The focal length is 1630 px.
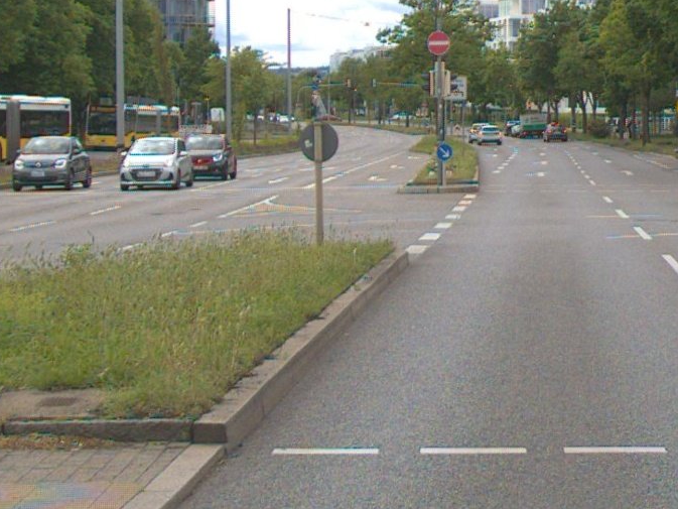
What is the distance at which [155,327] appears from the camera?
1084 cm

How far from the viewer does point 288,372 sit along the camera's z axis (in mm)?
9731

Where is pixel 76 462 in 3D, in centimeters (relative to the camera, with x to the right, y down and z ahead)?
(-116, 88, 771)

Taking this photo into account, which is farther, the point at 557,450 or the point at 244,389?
the point at 244,389

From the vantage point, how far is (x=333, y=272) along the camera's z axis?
49.4ft

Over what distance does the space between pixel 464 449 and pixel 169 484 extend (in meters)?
1.59

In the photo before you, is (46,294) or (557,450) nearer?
(557,450)

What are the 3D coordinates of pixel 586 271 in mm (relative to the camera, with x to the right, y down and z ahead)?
(2646, 188, 17387)

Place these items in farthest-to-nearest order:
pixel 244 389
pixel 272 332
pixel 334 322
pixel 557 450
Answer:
1. pixel 334 322
2. pixel 272 332
3. pixel 244 389
4. pixel 557 450

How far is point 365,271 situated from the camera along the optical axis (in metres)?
15.5

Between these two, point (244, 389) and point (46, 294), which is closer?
point (244, 389)

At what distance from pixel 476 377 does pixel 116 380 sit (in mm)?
2408

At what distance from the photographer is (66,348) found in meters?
9.77

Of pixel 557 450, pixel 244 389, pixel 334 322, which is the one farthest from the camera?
pixel 334 322

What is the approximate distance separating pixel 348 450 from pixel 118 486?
4.44 ft

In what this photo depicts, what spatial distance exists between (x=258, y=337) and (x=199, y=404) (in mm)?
1933

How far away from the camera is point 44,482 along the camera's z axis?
24.4 ft

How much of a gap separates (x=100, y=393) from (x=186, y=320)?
186 centimetres

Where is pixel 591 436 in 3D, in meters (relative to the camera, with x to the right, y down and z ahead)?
(1.28, 0.89, 8.28)

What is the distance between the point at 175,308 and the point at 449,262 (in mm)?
8154

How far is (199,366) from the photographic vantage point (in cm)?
897

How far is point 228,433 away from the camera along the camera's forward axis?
8037 millimetres

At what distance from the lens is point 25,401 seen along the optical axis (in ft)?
28.7
